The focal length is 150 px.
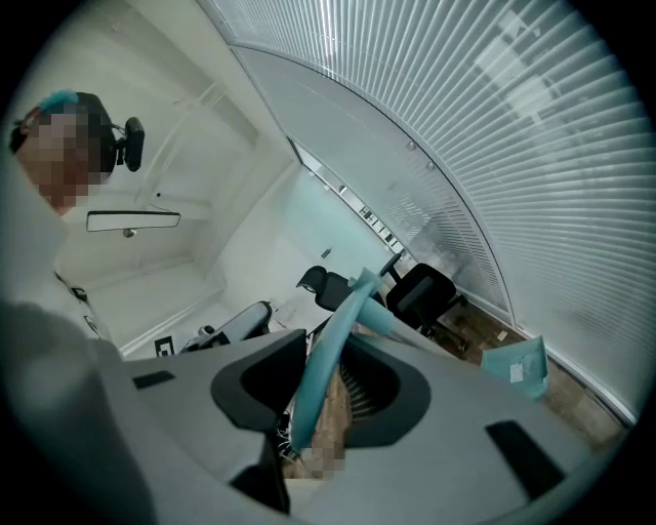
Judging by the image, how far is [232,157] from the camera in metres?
2.285

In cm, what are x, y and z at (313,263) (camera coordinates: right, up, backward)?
(-26.0, -8.5, -263.4)

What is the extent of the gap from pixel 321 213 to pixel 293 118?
156.7 centimetres

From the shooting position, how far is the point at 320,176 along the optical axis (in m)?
2.387

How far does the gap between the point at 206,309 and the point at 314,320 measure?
221.5 centimetres

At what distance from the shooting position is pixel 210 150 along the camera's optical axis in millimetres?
1810

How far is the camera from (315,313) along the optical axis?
2.804 m

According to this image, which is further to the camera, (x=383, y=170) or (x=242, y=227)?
(x=242, y=227)

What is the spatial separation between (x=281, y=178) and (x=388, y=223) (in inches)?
78.78

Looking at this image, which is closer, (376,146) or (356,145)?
(376,146)

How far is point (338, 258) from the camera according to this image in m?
2.587

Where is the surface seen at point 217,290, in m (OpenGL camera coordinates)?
(-2.185, -0.647, -2.654)

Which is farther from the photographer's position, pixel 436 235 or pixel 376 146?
pixel 436 235

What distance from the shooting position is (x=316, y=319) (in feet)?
9.285

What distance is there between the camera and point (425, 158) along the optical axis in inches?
18.33

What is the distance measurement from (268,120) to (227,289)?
3.050 metres

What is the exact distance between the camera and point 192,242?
9.056 feet
